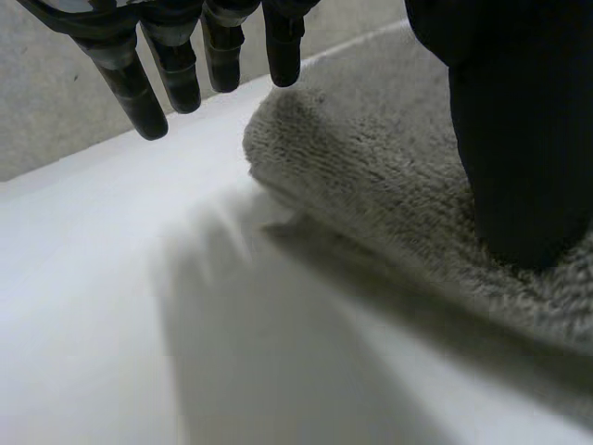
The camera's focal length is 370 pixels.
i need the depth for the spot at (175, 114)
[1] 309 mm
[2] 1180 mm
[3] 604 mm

3

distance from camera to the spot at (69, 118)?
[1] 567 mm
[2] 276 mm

1

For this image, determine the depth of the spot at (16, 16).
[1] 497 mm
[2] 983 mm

1

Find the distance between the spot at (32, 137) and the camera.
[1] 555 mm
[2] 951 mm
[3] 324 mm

1

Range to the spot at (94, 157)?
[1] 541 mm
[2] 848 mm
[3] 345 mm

1

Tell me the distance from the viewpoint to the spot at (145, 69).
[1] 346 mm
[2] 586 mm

2

